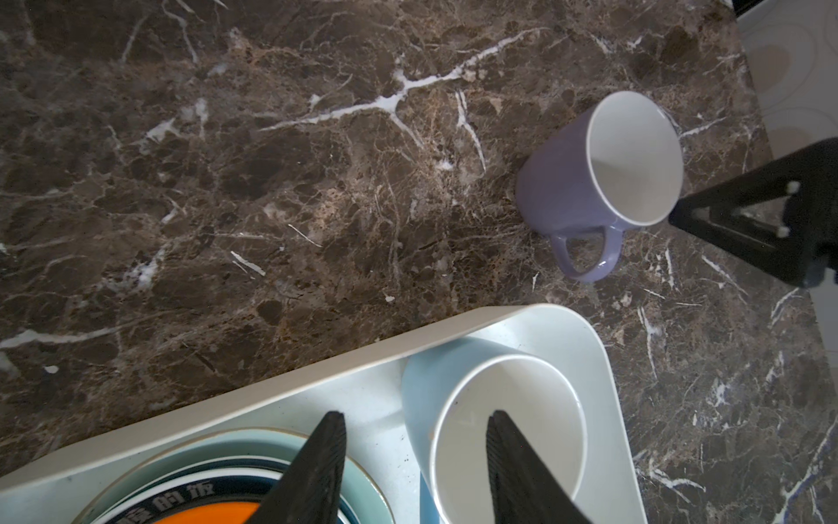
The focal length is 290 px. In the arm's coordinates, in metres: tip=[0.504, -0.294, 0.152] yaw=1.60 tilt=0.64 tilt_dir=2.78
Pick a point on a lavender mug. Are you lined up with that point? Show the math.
Lavender mug: pixel (621, 149)
Where the gripper would land if it went straight down: (363, 357)
Gap right in the picture: about 0.192 m
Gap up in the picture: about 0.149 m
Picture right, in the arm's axes = (cos(yaw), sin(yaw)) = (cos(1.60), sin(1.60)) = (-0.029, 1.000)
Picture up, in the arm's axes = (-sin(yaw), cos(yaw)) = (-1.000, -0.029)
Move = gap right * picture right + gap up * picture up = 0.192 * (-0.029, 1.000) + 0.149 * (-1.000, -0.029) = (-0.155, 0.188) m
Target = tip + move = (0.504, -0.294) + (-0.155, 0.188) = (0.349, -0.106) m
Length of the move = sqrt((-0.155)^2 + 0.188^2) = 0.244 m
Lined up (within 0.02 m)? 0.244 >= 0.02, so no
